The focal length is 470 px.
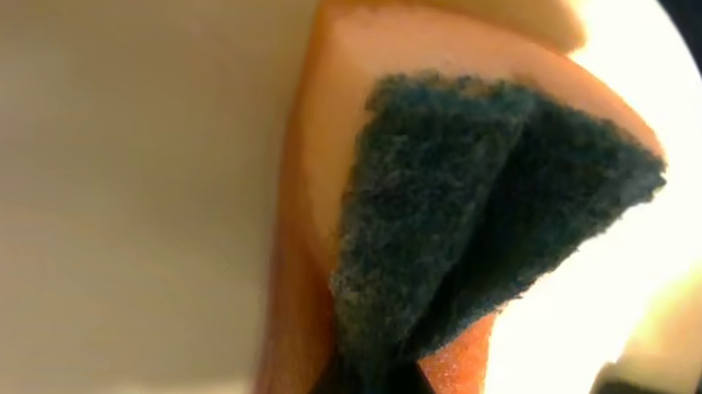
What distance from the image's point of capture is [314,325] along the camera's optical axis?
0.101 meters

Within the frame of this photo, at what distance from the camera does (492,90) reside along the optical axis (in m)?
0.093

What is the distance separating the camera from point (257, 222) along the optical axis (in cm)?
10.2

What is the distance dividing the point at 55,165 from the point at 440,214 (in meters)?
0.074

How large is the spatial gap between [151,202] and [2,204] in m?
0.026

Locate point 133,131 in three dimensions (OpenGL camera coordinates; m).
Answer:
(-0.041, 0.012, -0.090)

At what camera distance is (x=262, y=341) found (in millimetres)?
109

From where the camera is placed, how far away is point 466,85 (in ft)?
0.301

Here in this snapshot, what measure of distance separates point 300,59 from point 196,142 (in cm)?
2.6

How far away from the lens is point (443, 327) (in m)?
0.104

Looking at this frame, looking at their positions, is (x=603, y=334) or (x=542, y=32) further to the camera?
(x=603, y=334)

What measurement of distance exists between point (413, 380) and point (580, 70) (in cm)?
8.0

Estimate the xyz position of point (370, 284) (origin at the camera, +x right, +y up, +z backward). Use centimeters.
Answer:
(0.4, -1.8, -9.6)

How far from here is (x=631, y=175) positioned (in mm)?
97

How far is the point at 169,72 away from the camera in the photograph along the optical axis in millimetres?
88

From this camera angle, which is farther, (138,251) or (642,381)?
(642,381)

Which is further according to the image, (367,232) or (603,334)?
(603,334)
